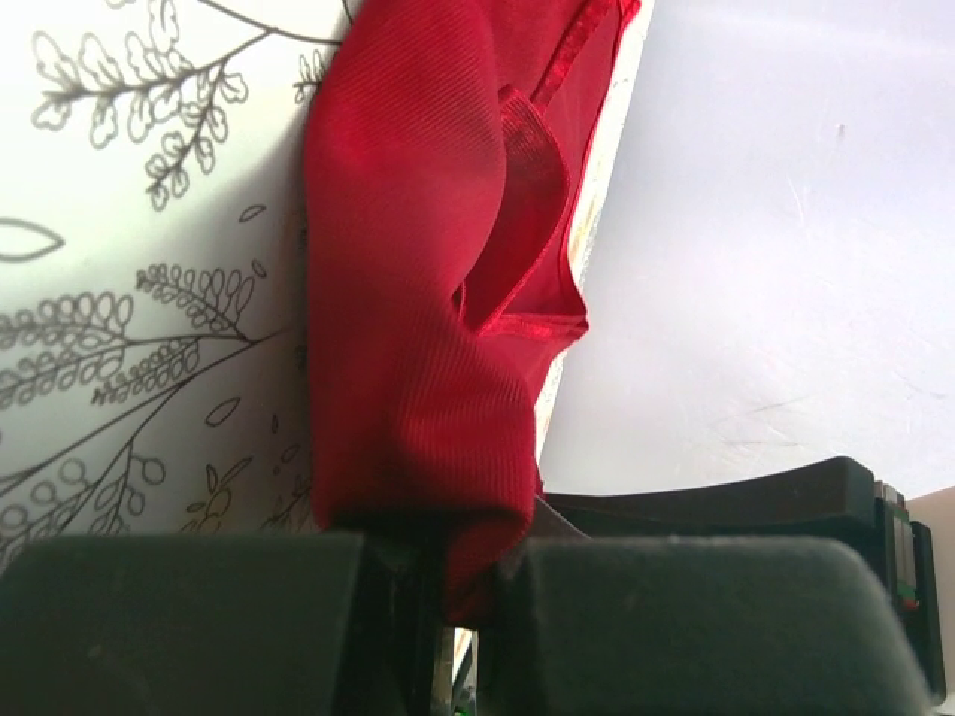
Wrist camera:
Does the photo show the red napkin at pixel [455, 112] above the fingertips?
yes
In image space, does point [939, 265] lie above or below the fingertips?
above
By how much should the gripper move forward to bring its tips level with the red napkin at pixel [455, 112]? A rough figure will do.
5 mm
